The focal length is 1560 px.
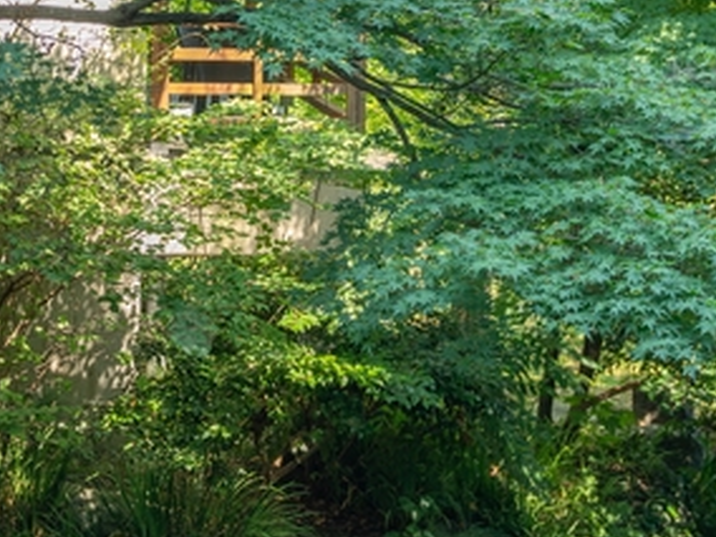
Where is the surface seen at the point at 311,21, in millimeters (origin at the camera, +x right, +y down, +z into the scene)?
(-144, -747, 4730)

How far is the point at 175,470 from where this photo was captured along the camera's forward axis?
8050mm

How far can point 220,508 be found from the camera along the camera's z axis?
26.0 ft

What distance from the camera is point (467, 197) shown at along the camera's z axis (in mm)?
4793

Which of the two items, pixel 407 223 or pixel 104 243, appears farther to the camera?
pixel 104 243

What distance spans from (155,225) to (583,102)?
3.54 metres

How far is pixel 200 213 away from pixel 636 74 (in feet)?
13.5

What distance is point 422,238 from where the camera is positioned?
499 centimetres

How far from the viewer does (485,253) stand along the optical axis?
180 inches

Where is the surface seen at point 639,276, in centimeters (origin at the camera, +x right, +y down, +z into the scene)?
(78, 2, 449)

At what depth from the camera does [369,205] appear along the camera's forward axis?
5.30 meters

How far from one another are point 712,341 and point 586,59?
105 centimetres

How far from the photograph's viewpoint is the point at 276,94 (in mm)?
9781

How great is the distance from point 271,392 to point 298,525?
0.77 m

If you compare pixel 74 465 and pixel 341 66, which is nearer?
pixel 341 66

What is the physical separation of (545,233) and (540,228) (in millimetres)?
115

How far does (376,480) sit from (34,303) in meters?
2.19

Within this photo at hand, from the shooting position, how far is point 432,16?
16.7ft

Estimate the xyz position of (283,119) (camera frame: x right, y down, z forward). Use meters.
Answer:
(-0.41, -0.81, 8.51)

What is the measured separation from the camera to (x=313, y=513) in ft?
29.0

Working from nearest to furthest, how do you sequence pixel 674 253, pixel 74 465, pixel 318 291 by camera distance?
pixel 674 253 → pixel 318 291 → pixel 74 465

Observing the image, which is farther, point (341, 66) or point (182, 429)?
point (182, 429)

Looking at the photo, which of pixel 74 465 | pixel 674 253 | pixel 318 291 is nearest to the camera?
pixel 674 253
